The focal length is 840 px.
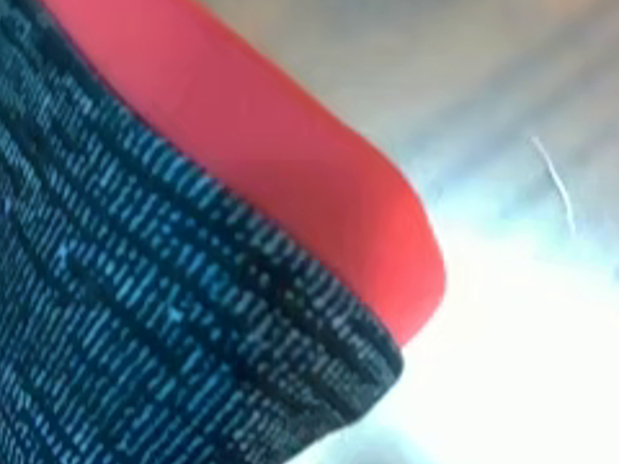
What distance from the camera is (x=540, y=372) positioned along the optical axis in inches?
9.69

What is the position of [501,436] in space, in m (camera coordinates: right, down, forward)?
(0.053, 0.059, 0.252)

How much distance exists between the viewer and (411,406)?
0.244 m

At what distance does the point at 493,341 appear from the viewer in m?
0.241

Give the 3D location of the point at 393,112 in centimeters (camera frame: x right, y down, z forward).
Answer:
(1.9, -2.9, 21.3)

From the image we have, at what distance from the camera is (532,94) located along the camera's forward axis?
217mm

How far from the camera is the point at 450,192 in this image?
22.3 cm

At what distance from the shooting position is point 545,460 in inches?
10.12

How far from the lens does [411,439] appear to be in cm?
24.7

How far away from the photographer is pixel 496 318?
238mm

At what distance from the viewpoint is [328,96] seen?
0.687 ft

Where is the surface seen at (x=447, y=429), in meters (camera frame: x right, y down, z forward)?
(0.038, 0.056, 0.248)
